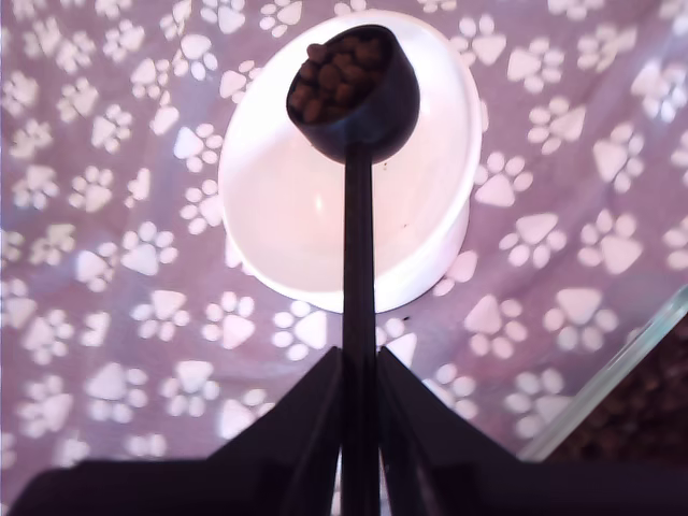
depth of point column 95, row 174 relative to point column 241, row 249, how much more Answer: roughly 96 millimeters
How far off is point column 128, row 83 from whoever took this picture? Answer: roughly 340 millimeters
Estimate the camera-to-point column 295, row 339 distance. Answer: roughly 271 millimeters
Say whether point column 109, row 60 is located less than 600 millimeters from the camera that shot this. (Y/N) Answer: Y
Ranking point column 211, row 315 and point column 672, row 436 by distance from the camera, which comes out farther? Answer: point column 211, row 315
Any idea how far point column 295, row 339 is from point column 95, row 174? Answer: roughly 180 millimeters
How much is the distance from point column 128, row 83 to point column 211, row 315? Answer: roughly 181 millimeters
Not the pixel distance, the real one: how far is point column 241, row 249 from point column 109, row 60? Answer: roughly 220 millimeters
